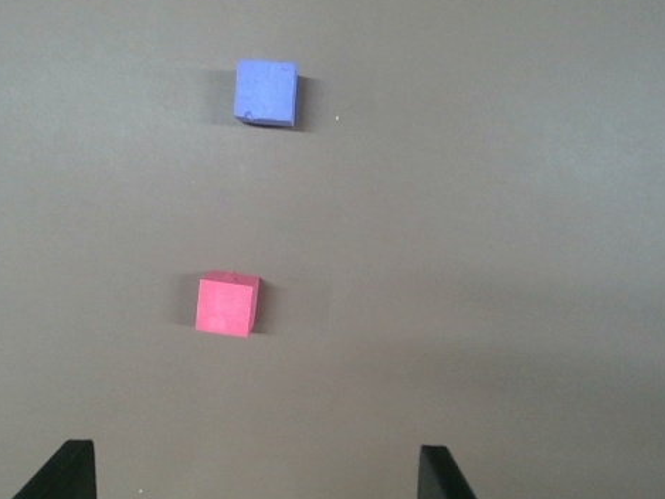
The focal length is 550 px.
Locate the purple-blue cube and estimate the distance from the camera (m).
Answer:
(265, 94), 0.576 m

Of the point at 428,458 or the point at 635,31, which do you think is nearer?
the point at 428,458

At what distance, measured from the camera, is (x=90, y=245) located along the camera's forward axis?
2.125ft

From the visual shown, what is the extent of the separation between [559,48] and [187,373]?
1.884 ft

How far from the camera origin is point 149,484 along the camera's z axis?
0.69m

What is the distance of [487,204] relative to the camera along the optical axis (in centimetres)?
65.3

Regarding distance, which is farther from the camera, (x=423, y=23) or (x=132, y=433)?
(x=132, y=433)

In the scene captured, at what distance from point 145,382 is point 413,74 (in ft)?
1.61

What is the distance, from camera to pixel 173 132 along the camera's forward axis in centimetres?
63.4

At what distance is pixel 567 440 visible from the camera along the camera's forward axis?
690 mm

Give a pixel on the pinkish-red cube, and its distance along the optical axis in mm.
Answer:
(227, 305), 602 mm

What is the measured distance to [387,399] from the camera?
2.228ft

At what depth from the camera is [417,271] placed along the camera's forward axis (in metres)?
0.66

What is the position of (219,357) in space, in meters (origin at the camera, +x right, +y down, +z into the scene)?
(-0.141, 0.135, 0.668)

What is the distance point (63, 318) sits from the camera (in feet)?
2.16

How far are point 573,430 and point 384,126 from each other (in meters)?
0.44

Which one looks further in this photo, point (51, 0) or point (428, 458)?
point (51, 0)

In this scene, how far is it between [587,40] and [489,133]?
0.14 metres

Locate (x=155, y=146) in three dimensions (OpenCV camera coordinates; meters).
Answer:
(-0.209, -0.121, 0.636)
